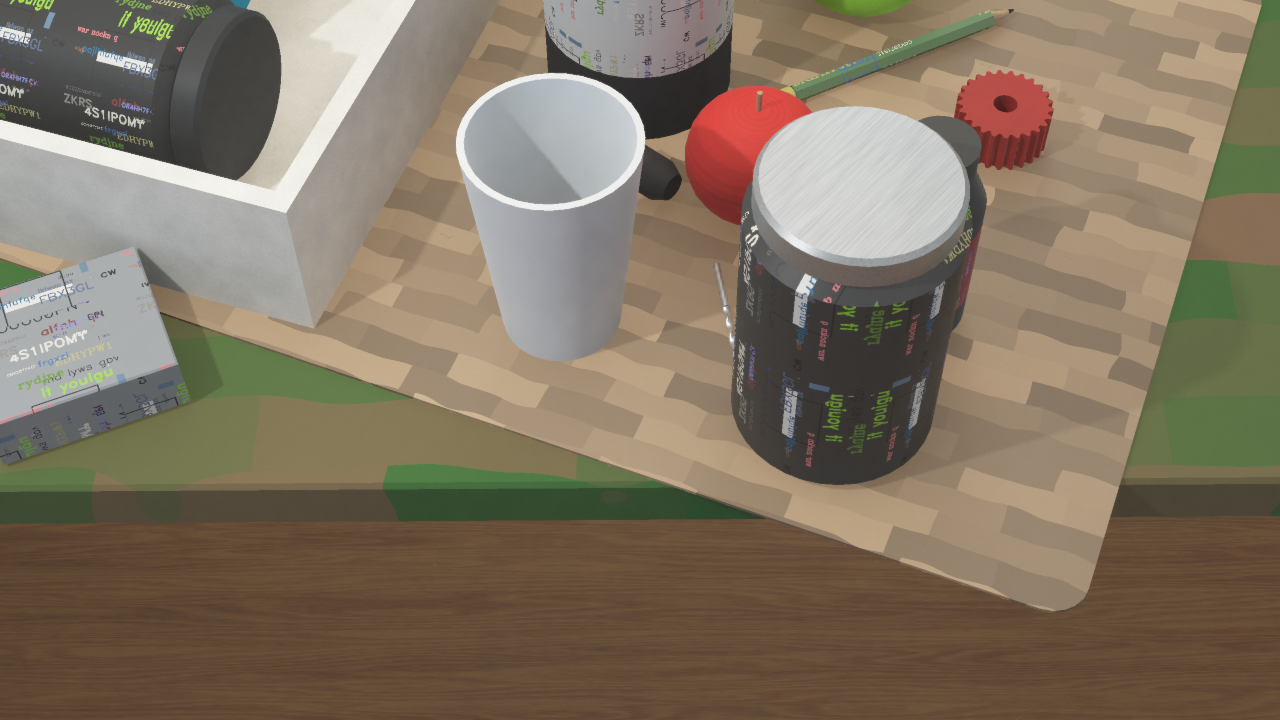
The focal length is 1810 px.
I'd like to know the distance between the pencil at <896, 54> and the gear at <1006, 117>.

approximately 7.2 cm

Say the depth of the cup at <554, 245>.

approximately 69.8 cm

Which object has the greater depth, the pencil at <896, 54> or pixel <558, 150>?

the pencil at <896, 54>

